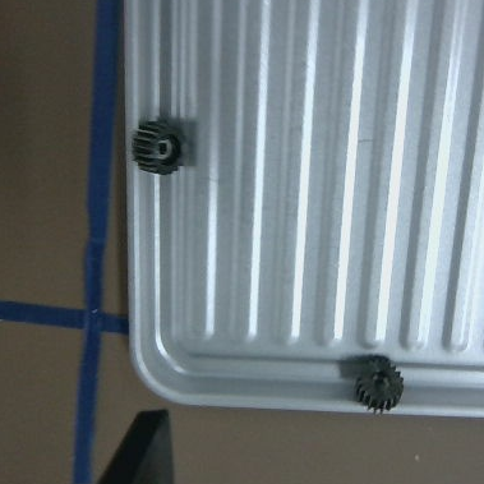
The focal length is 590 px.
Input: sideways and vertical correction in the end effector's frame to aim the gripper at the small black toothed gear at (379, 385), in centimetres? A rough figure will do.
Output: 2cm to the right, 4cm down
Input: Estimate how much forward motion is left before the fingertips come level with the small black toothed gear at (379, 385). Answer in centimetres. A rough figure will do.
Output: 11cm
